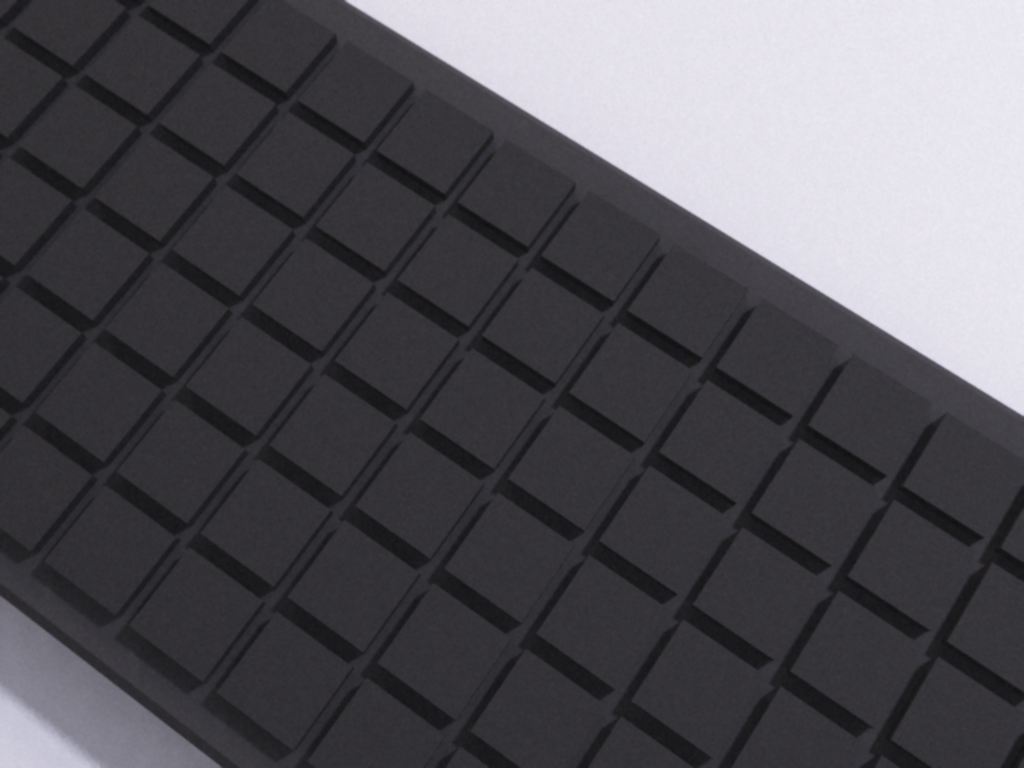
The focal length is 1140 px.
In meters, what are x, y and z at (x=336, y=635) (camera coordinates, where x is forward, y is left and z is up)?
(0.194, 0.030, -0.043)

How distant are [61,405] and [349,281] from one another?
56 millimetres

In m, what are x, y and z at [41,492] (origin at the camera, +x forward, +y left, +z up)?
(0.198, 0.082, -0.019)

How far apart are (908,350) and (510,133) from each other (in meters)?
0.085

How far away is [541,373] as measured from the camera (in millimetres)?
204

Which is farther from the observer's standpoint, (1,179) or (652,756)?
(1,179)

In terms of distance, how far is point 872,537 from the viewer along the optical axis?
0.639 ft

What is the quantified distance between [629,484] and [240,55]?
4.44 inches

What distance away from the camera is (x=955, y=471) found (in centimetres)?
19.8

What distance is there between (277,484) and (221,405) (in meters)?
0.018

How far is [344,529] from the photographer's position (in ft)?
0.643

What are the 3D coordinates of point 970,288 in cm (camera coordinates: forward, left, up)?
(22.6, -9.1, 1.9)

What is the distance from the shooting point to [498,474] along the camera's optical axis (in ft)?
0.661

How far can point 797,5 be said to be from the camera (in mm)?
245

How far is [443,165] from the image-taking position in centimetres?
21.6

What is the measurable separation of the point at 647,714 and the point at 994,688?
2.29 inches

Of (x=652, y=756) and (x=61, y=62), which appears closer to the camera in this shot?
(x=652, y=756)

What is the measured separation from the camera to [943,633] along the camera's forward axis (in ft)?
0.633

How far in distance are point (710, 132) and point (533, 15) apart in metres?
0.046

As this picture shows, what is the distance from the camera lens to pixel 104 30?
22.5cm
